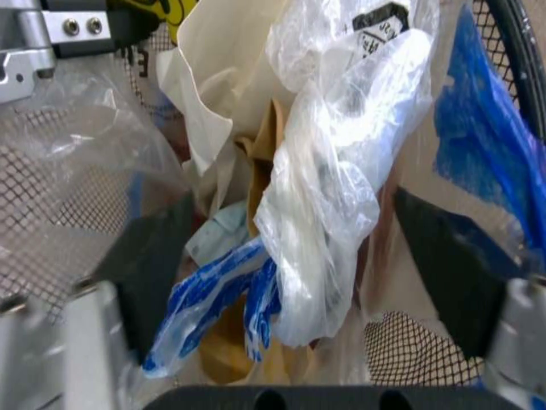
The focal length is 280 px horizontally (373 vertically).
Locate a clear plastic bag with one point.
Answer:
(324, 188)

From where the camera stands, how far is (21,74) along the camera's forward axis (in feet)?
0.369

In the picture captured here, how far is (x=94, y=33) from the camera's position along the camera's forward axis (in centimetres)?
13.4

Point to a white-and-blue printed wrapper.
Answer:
(216, 296)

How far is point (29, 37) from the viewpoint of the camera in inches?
4.55

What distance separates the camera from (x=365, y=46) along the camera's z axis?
0.353 ft

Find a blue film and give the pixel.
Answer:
(484, 136)

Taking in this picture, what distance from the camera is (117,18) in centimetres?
14.5
